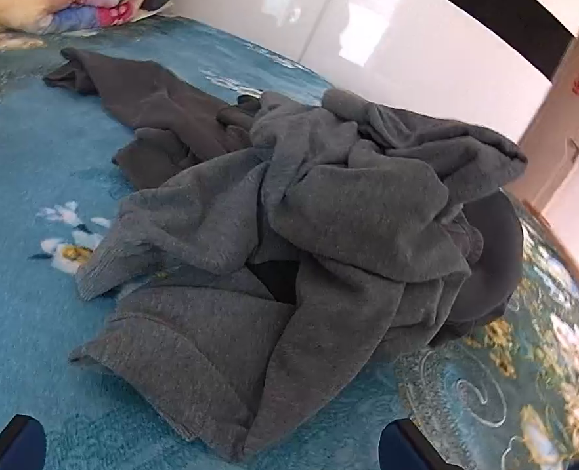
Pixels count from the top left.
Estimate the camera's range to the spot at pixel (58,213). 27 cm
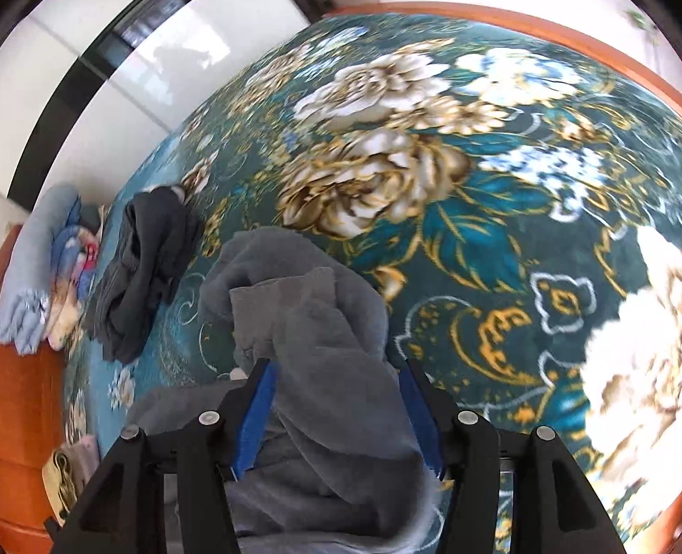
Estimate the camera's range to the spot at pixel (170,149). 87 cm
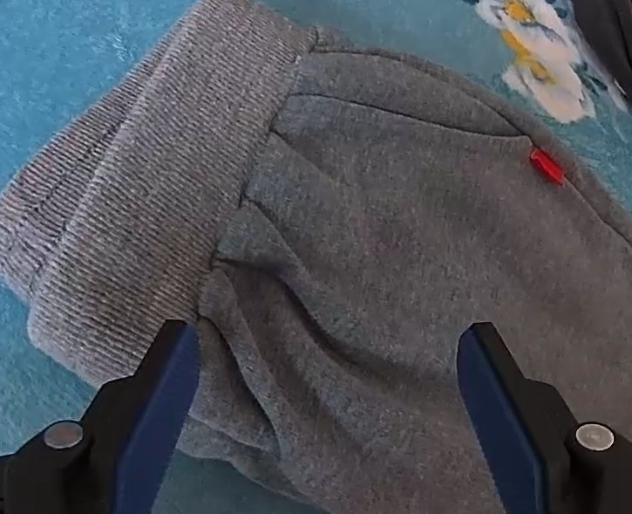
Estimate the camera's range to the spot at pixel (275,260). 15 cm
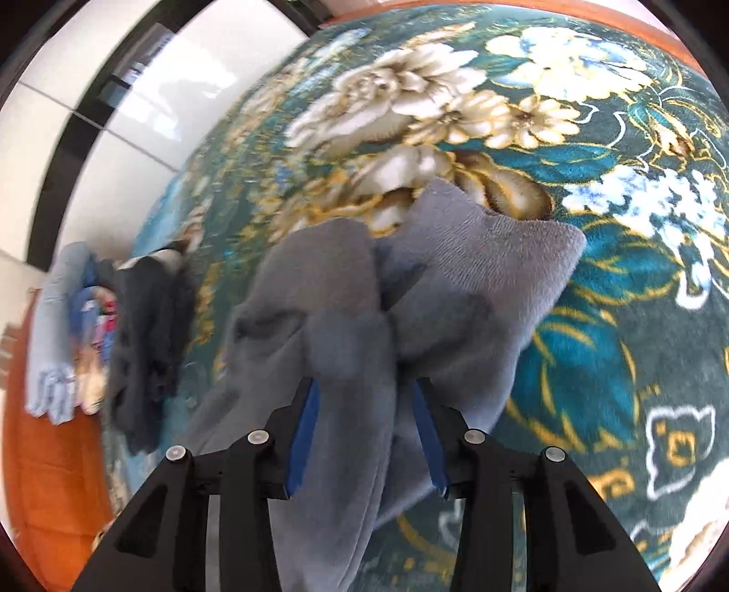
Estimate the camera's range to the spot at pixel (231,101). 101 cm
